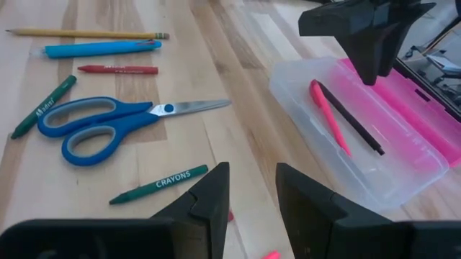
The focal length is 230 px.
(1) If tape were laid horizontally from the left edge of the picture, which would it reach only using more tape, the yellow pencil seen at (x=45, y=32) or the pink pencil seen at (x=315, y=92)?
Solution: the pink pencil
(2) Which way would a fan aimed from the pink pencil seen at (x=315, y=92) at the yellow pencil seen at (x=45, y=32) push the air, right or left as seen by the camera?
Solution: left
(3) From the camera's view, to which side is the gripper displaced from the blue pen seen at (x=60, y=51), right or left?
Solution: right
(4) If the left and right halves of the photo were swapped, would the red crayon seen at (x=91, y=68) end up in the right half?
Solution: yes
